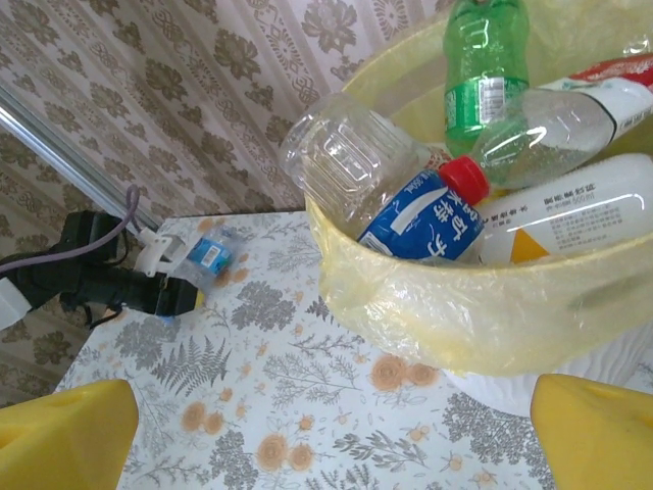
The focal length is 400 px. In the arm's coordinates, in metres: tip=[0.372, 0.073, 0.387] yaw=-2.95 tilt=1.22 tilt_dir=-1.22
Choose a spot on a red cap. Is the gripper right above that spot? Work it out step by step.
Red cap: pixel (466, 180)
Spot straight below the gripper: below the picture
Gap right in the picture ≈ 0.053 m
Gap up in the picture ≈ 0.152 m
Picture right, in the arm's axes = (cos(yaw), sin(yaw)) = (cos(-2.95), sin(-2.95)) = (-0.982, -0.190)
Picture up, in the arm's axes = (-sin(yaw), cos(yaw)) = (0.190, -0.982)
Move = gap right × picture right + gap up × picture up = 0.053 × (-0.982, -0.190) + 0.152 × (0.190, -0.982) = (-0.023, -0.159) m
New position = tip + move = (0.372, 0.073) + (-0.023, -0.159) = (0.349, -0.086) m
Length of the move = √((-0.023)² + (-0.159)²) = 0.161 m
Lined up (within 0.02 m)? 0.161 ≥ 0.02, so no
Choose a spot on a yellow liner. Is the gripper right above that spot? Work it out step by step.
Yellow liner: pixel (459, 307)
Spot straight below the gripper: below the picture
Gap right in the picture ≈ 0.029 m
Gap up in the picture ≈ 0.067 m
Picture right, in the arm's axes = (cos(yaw), sin(yaw)) = (cos(-2.95), sin(-2.95)) = (-0.982, -0.190)
Picture up, in the arm's axes = (-sin(yaw), cos(yaw)) = (0.190, -0.982)
Move = gap right × picture right + gap up × picture up = 0.029 × (-0.982, -0.190) + 0.067 × (0.190, -0.982) = (-0.016, -0.071) m
New position = tip + move = (0.372, 0.073) + (-0.016, -0.071) = (0.356, 0.002) m
Length of the move = √((-0.016)² + (-0.071)²) = 0.073 m
Lined up (within 0.02 m)? 0.073 ≥ 0.02, so no
